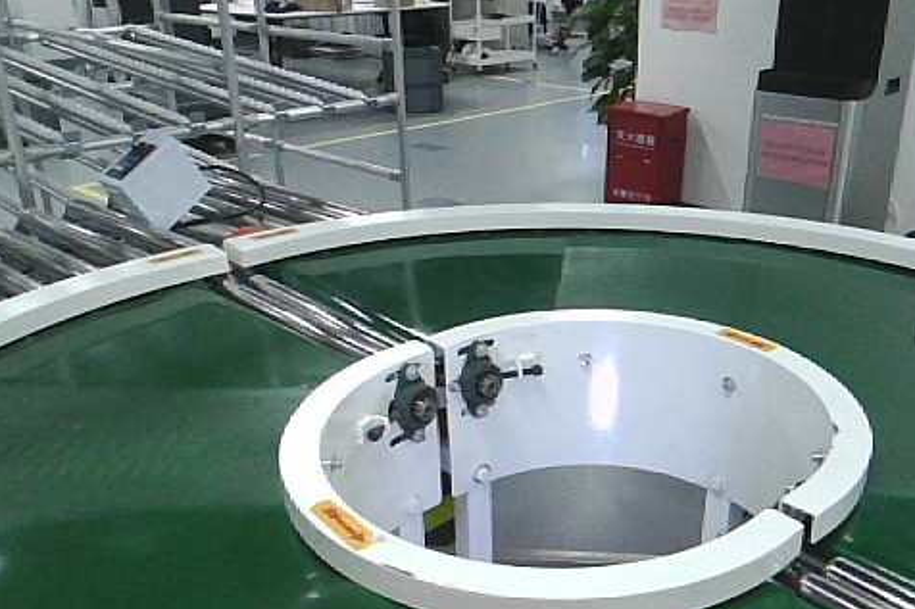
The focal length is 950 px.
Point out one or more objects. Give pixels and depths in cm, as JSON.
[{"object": "green circular conveyor belt", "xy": [120, 563], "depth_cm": 86.9}, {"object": "white control box", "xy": [158, 181], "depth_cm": 190.6}, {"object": "black grey water dispenser", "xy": [825, 143], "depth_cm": 331.2}, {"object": "metal roller rack", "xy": [227, 79], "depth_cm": 239.5}]
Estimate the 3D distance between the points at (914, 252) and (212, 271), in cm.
115.0
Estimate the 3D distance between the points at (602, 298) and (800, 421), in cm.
45.0
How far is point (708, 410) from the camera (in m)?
1.268
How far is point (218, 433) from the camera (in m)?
1.076
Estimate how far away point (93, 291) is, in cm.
140.5
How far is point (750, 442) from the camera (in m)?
1.229
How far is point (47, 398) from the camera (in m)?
1.167
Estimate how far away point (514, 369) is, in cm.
127.6
